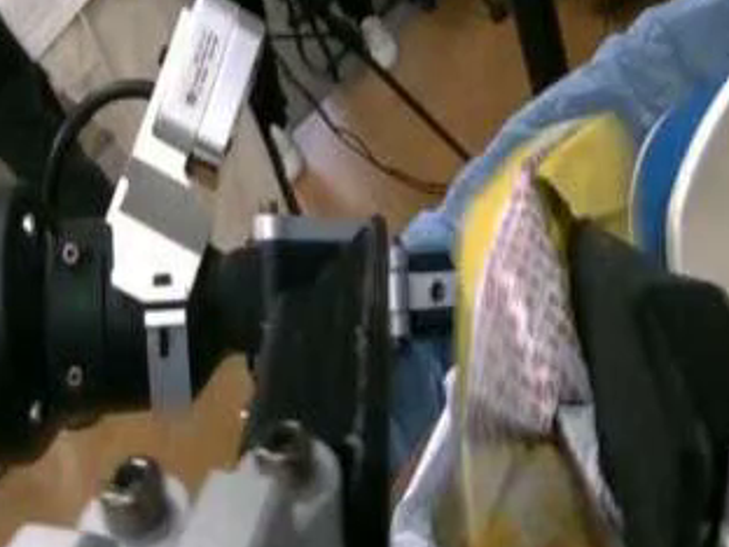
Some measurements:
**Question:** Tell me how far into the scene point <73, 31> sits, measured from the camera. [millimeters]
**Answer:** About 1222 mm from the camera.

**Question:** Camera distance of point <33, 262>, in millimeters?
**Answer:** The depth is 269 mm.

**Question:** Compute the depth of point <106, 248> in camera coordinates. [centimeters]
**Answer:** I'd say 27.3 cm.

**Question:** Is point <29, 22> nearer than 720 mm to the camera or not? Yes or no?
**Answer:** no

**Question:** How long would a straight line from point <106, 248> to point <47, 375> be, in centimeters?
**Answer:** Close to 4.0 cm.

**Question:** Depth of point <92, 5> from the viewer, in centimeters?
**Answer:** Point <92, 5> sits about 120.6 cm away.

